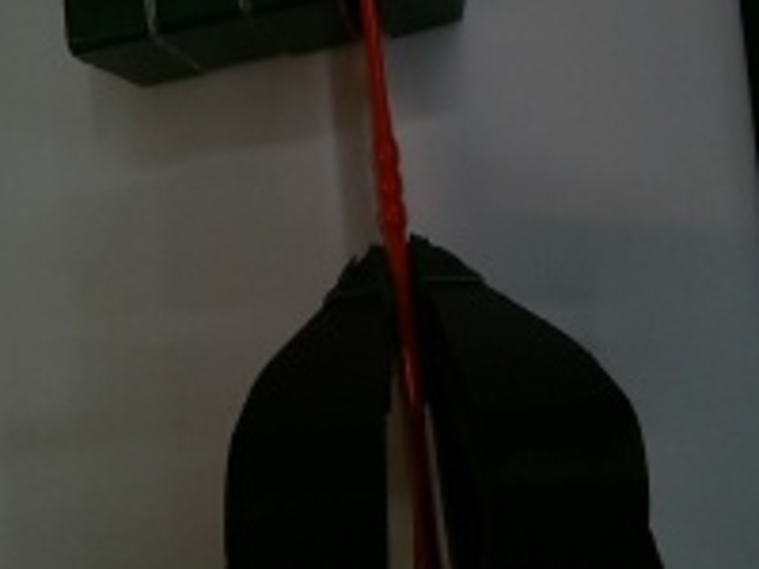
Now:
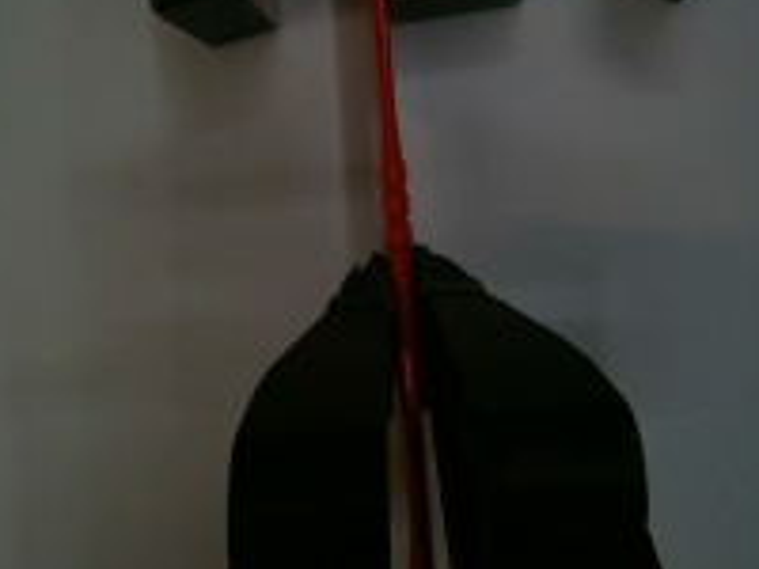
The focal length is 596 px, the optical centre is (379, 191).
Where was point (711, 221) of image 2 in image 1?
[594, 213]
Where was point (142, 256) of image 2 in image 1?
[41, 270]
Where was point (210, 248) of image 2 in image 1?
[109, 259]
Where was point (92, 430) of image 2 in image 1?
out of view
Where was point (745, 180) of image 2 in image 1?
[626, 171]
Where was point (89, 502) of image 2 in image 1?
out of view
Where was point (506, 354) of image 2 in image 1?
on the gripper
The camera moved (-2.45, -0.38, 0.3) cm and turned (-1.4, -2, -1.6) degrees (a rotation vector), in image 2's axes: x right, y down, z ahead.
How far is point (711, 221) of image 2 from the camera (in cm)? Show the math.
Match in image 1: (594, 213)
Lens distortion: small
Without the rotation = (594, 213) rotated by (1.4, 2, 1.6) degrees = (617, 205)
Disparity in x = 617 - 711 = -94 px
Pixels from centre = 617 - 379 = 238 px
Depth = (focal length * move right - pixels from centre * move ahead) / disparity = (596 * (-2.45) - 238 * 0.3) / (-94) = (-1460.2 - 71.4) / (-94) = -1531.6 / (-94) = 16.3 cm
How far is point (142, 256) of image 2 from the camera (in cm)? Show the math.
Match in image 1: (41, 270)
Lens distortion: small, but non-square pixels can throw off triangulation
Depth ≈ 17.7 cm
